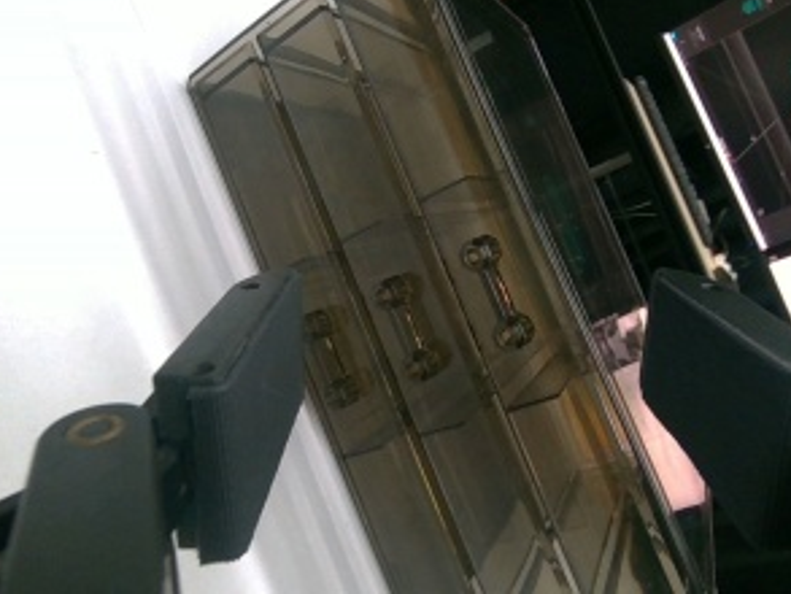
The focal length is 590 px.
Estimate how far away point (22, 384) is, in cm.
13.8
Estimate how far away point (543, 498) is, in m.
0.183
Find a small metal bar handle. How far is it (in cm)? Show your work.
Position in the image: (425, 360)
Edges: (390, 276), (431, 376)
Size in pixels = sqrt((431 - 390)**2 + (376 - 276)**2) = 108 px
Physical size ~ 3.6 cm
Depth = focal length * physical size / size in pixels = 590 * 3.6 / 108 = 19.7 cm
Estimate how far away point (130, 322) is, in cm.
16.7
